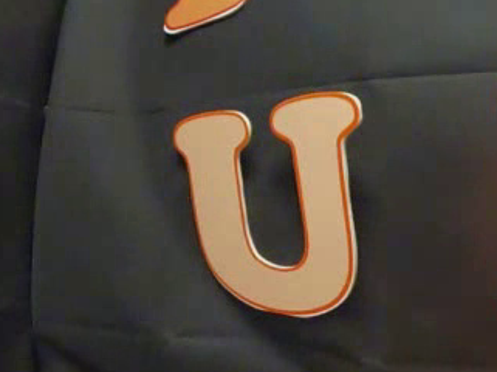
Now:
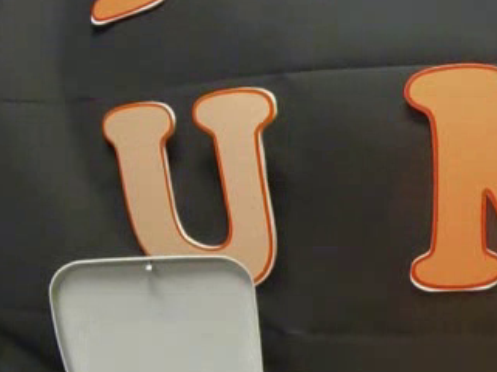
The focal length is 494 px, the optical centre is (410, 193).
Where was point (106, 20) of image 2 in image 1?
[179, 29]
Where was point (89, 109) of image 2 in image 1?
[160, 120]
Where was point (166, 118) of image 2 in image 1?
[241, 127]
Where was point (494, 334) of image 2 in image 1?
out of view
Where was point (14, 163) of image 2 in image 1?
[78, 173]
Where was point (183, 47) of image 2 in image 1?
[259, 53]
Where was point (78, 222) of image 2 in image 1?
[142, 237]
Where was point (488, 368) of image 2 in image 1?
out of view
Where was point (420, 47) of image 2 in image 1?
out of view
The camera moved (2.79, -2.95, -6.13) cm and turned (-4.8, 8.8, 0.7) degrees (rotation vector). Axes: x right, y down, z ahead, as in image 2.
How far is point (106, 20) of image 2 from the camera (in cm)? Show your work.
In image 1: (179, 29)
Lens distortion: too large to triangulate
Depth by eye ≈ 75.9 cm
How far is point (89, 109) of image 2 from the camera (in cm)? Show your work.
In image 1: (160, 120)
Lens distortion: too large to triangulate
Depth by eye ≈ 76.1 cm
